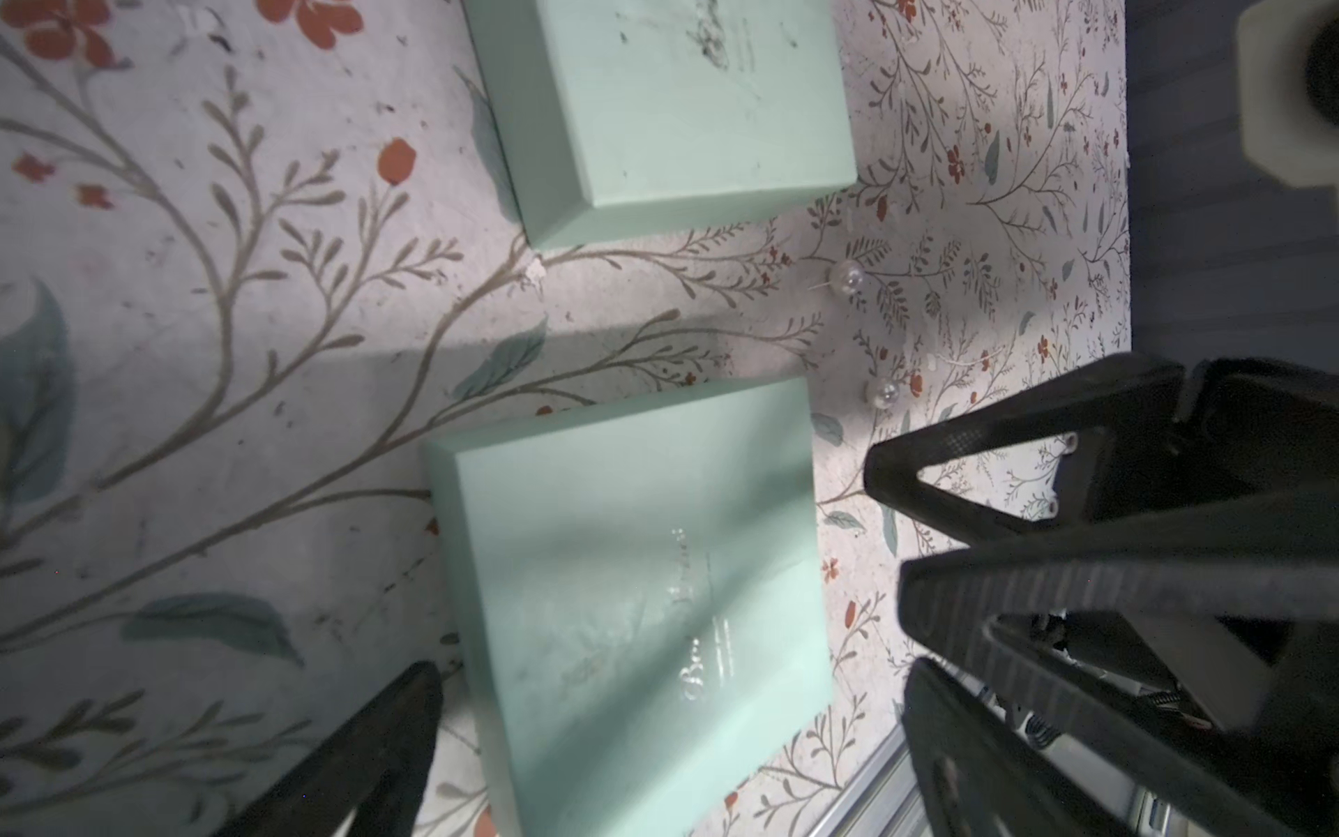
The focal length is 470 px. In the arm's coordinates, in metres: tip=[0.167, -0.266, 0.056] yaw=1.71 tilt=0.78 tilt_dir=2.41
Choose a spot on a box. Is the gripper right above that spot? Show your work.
Box: at (638, 581)
Going straight down, the gripper lands at: (653, 673)
Error right in the image ≈ -0.003 m
Error up in the image ≈ 0.019 m
Image right, in the arm's axes = (cos(yaw), sin(yaw)) = (cos(1.71), sin(1.71)) = (-0.139, 0.990)
Image up, in the arm's axes = (-sin(yaw), cos(yaw)) = (-0.990, -0.139)
Move = error right × image right + error up × image up = -0.003 × (-0.139, 0.990) + 0.019 × (-0.990, -0.139) = (-0.018, -0.006) m
Goal = tip + move = (0.167, -0.266) + (-0.018, -0.006) = (0.149, -0.272) m
Distance to move = √((-0.018)² + (-0.006)²) = 0.019 m
Lined up (within 0.02 m)? 0.019 < 0.02, so yes
